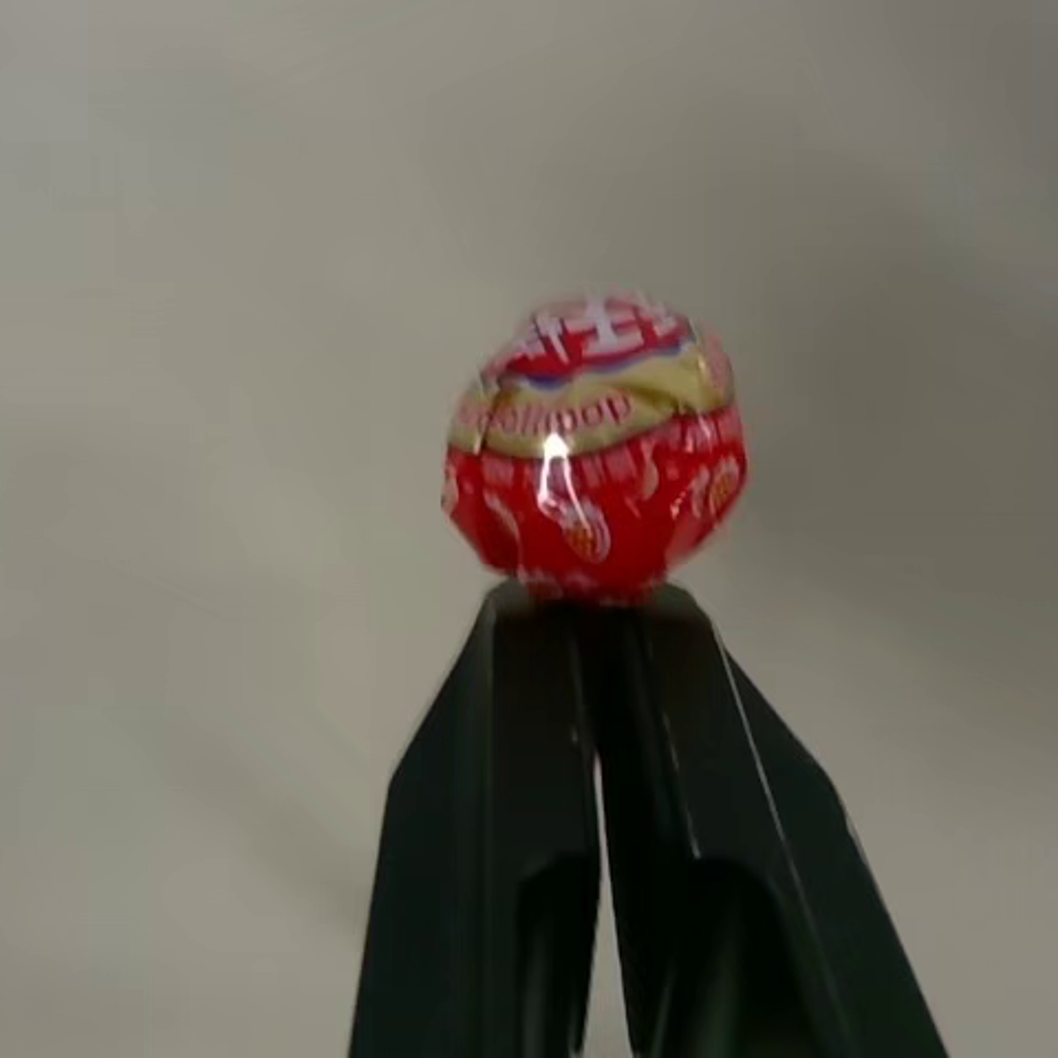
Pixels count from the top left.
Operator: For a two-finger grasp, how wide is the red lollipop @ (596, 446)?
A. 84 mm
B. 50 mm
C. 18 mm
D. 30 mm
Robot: D
